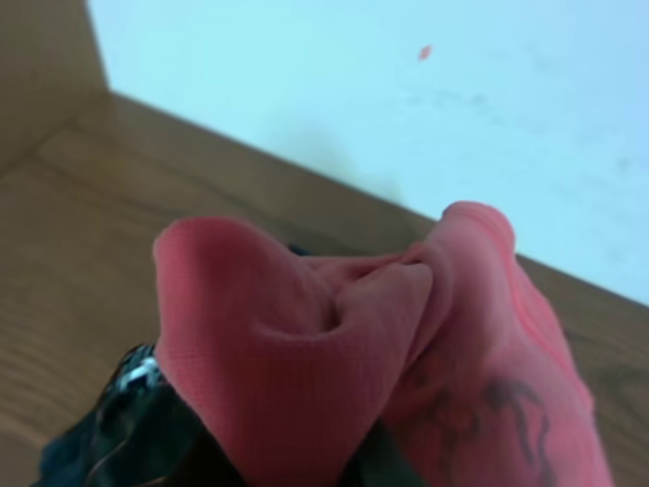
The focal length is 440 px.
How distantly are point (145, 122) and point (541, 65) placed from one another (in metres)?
0.420

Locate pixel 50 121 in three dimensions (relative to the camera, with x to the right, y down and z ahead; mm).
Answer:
(-313, -140, 478)

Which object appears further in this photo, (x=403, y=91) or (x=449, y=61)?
(x=403, y=91)

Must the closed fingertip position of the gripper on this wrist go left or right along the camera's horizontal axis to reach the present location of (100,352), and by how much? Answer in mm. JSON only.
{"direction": "left", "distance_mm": 174}

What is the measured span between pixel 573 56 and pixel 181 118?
412mm

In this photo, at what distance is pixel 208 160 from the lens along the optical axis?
49.5cm

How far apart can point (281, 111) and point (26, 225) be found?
28.0 centimetres

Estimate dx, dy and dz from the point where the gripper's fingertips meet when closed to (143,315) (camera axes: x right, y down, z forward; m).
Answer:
(-0.148, 0.029, 0.274)

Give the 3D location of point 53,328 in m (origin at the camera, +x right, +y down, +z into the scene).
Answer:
(-0.226, 0.070, 0.348)

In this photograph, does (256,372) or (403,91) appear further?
(403,91)

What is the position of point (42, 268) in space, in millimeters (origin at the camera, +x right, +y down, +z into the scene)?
(-256, 23, 380)

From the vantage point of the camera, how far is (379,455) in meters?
0.061

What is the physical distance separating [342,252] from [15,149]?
0.370 meters

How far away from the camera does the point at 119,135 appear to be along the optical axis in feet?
1.634

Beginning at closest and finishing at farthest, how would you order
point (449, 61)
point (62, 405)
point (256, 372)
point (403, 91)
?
point (256, 372), point (62, 405), point (449, 61), point (403, 91)

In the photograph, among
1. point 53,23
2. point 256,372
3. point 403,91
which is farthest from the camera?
point 53,23

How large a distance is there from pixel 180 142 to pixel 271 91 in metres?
0.131

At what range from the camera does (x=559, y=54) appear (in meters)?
0.327

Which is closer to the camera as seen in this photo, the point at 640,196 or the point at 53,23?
the point at 640,196

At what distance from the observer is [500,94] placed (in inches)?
14.31

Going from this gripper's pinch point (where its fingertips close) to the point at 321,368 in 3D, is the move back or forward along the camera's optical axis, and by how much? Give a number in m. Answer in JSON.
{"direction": "back", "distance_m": 0.020}

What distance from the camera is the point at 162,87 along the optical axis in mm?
511

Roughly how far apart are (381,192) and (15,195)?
384mm

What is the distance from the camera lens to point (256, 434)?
6.8 cm

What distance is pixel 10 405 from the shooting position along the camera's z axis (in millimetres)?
308

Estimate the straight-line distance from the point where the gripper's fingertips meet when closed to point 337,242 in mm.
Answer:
357

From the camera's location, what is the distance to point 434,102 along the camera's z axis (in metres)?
0.390
